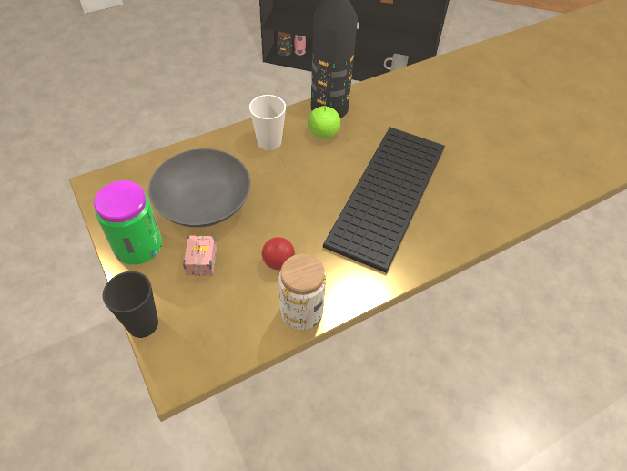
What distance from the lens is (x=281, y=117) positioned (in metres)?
1.11

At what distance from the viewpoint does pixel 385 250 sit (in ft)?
3.35

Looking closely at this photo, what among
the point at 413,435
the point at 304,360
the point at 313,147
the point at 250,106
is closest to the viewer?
the point at 250,106

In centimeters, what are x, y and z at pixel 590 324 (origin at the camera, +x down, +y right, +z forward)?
(29.7, 92.3, 181.7)

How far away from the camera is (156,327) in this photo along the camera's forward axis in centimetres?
93.2

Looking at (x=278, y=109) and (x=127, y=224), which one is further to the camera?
(x=278, y=109)

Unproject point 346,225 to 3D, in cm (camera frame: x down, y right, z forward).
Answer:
(-1.9, 6.3, 105.3)

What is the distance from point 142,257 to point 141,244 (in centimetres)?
3.6

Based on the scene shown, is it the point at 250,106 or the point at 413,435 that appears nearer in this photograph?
the point at 250,106

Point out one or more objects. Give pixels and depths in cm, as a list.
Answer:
- bowl (199, 188): 111.4 cm
- box (199, 255): 98.1 cm
- cup (267, 127): 112.0 cm

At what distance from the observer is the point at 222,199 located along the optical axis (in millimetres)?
1099

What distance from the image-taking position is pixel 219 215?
3.521 feet

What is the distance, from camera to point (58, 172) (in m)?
2.15

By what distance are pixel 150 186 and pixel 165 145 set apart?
1.26 metres

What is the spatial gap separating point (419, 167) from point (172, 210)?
510mm

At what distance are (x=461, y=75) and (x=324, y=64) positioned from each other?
419 millimetres

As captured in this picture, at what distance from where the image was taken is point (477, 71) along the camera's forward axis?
1.37m

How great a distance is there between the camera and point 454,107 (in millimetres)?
1285
